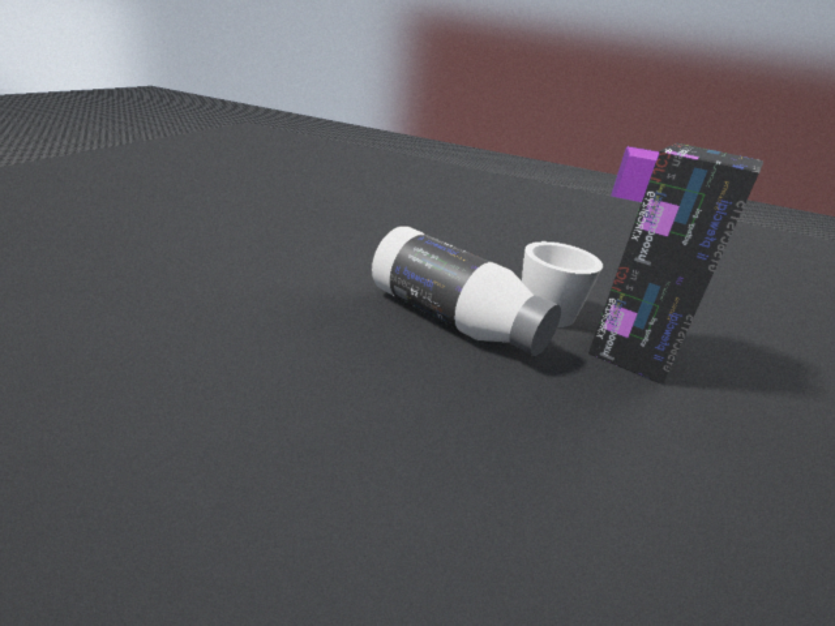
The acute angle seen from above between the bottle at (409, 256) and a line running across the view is 41°.
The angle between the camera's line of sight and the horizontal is 29°.
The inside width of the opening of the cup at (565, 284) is 1.5 inches.
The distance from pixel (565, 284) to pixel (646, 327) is 2.0 inches.
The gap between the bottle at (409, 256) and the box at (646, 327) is 1.0 inches.
